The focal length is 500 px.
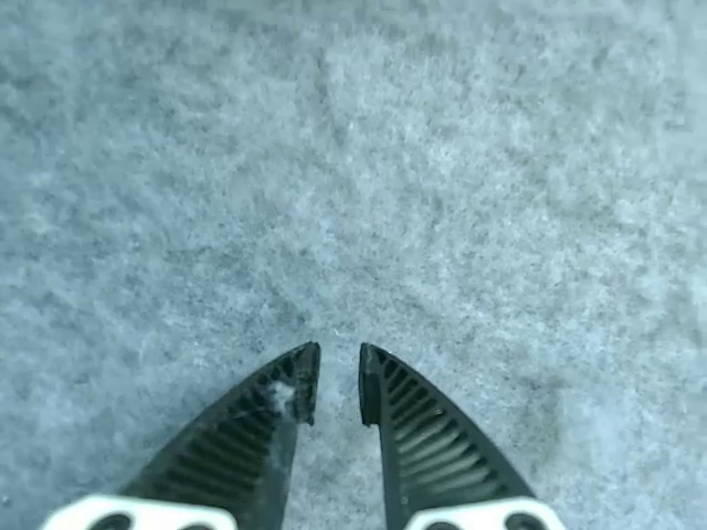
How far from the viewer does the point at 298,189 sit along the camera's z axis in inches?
5.29

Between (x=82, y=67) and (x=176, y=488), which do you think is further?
(x=82, y=67)

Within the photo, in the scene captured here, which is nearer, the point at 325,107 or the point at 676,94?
the point at 325,107

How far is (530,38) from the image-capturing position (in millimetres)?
153

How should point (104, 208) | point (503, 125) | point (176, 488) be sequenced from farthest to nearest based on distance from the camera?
point (503, 125) → point (104, 208) → point (176, 488)

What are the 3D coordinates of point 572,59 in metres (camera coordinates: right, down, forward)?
(0.064, -0.064, 0.155)

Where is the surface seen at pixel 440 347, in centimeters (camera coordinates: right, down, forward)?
(2.1, 2.3, 13.9)

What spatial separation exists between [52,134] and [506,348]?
0.433 feet

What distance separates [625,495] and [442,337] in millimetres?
73

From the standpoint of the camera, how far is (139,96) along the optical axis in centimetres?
12.8

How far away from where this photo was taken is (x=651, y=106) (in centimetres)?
16.0

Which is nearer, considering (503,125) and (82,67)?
(82,67)

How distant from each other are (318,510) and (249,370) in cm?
4.0

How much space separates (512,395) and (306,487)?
0.203ft

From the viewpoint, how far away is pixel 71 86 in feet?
0.409

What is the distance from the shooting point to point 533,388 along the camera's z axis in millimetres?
144

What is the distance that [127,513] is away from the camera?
0.070 metres

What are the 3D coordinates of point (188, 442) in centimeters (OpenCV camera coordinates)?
(-3.2, 3.1, 8.9)

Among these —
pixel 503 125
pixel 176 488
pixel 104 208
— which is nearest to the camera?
pixel 176 488

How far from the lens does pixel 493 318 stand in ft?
0.470

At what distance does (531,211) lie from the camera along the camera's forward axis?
0.149 metres

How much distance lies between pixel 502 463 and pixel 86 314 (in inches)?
3.95

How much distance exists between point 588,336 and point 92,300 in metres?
0.136
